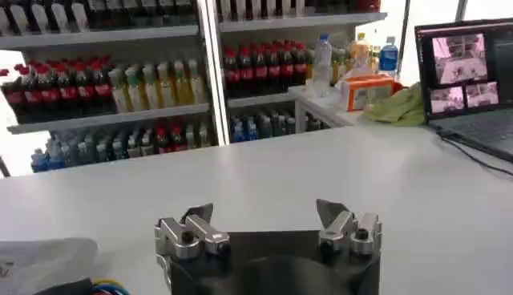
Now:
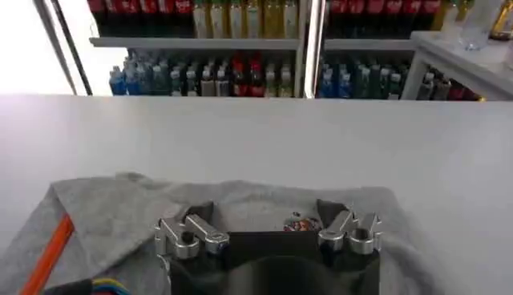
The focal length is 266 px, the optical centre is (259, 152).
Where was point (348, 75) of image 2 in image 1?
[254, 125]
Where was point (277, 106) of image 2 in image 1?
[176, 156]
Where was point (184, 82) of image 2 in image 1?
[111, 153]
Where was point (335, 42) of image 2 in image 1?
[236, 101]
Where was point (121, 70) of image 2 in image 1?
[44, 151]
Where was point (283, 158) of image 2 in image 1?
[174, 187]
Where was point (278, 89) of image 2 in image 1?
[198, 145]
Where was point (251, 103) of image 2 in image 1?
[156, 157]
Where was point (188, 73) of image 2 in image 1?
[114, 144]
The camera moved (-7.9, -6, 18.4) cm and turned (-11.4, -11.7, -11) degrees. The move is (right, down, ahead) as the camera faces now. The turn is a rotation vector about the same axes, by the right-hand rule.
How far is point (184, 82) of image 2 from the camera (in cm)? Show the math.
Same point in image 1: (111, 153)
Lens distortion: small
With the camera's turn undone = (111, 153) rotated by (11.4, 11.7, 11) degrees = (180, 80)
Disparity in x = 180 - 184 = -4 px, too small to triangulate
Depth: about 122.6 cm
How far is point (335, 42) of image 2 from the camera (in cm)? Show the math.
Same point in image 1: (236, 101)
Lens distortion: small
With the camera's turn undone = (236, 101) rotated by (11.4, 11.7, 11) degrees = (307, 44)
Disparity in x = 307 - 335 = -28 px
Pixels from centre = 307 - 259 = 48 px
Depth = (focal length * move right - pixels from centre * move ahead) / disparity = (266 * (-7.9) - 48 * 18.4) / (-28) = (-2101.4 - 883.2) / (-28) = -2984.6 / (-28) = 106.6 cm
